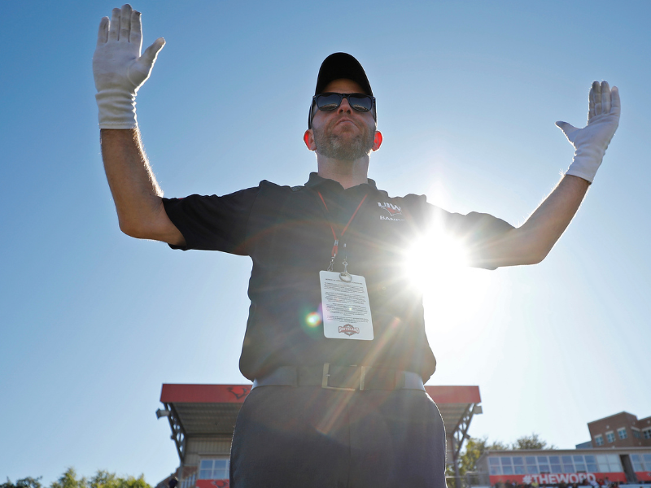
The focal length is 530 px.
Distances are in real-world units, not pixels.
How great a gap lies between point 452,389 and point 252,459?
31687 millimetres

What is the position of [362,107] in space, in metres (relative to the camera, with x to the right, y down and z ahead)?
(0.18, -0.64, 2.50)

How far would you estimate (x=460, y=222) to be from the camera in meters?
2.31

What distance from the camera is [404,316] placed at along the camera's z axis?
6.14 ft

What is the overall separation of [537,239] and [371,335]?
870 mm

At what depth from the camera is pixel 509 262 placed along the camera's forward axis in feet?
7.12

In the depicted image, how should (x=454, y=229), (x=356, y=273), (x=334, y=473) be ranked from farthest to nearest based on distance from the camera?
(x=454, y=229)
(x=356, y=273)
(x=334, y=473)

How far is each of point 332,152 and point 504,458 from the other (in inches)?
1771

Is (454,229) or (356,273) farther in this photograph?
(454,229)

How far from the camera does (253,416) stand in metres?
1.58

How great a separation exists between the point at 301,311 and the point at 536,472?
45749 mm

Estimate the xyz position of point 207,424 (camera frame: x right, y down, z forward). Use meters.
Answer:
(-7.43, 11.50, 34.62)

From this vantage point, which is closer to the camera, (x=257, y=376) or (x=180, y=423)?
(x=257, y=376)

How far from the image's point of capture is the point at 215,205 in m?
1.99

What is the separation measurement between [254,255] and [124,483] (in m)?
74.1

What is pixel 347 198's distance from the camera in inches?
84.6

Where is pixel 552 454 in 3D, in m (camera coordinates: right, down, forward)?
(18.39, 17.03, 41.53)

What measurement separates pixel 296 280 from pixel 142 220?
57 cm

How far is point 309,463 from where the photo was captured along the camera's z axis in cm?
151

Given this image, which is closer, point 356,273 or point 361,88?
point 356,273

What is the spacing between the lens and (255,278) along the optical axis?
1.93 meters

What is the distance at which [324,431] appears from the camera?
155cm

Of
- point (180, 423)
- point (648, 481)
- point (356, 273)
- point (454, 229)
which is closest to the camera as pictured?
point (356, 273)
